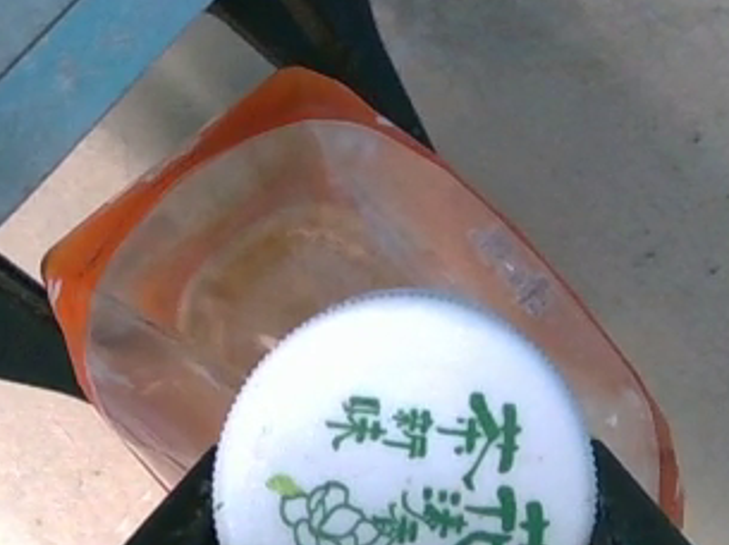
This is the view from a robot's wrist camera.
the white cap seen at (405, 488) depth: 0.076 metres
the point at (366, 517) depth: 0.076 metres
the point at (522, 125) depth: 0.288 metres
